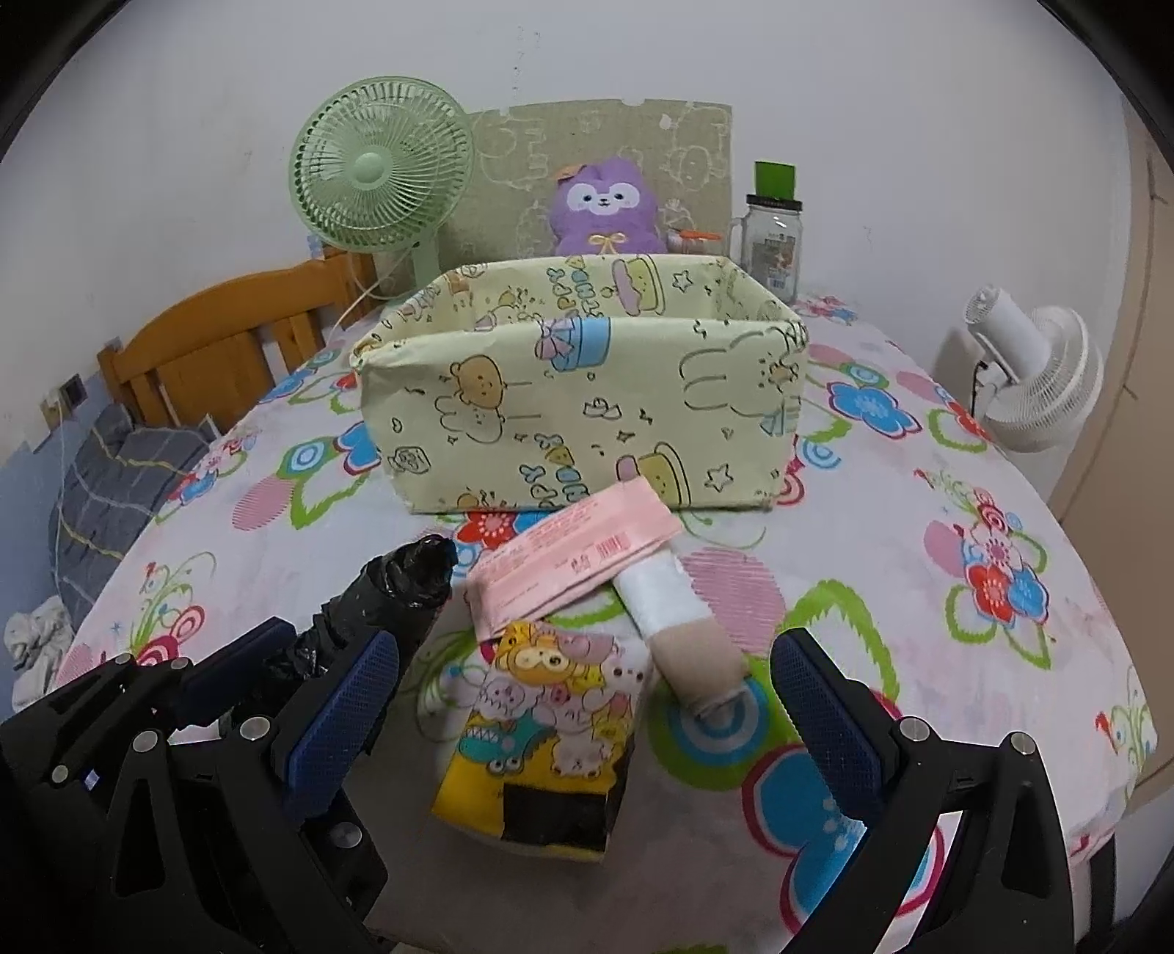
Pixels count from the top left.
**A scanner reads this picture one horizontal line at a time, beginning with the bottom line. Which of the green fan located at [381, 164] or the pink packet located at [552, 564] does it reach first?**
the pink packet

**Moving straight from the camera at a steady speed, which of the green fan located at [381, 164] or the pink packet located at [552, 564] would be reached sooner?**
the pink packet

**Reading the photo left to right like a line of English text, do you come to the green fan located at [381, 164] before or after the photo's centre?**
before

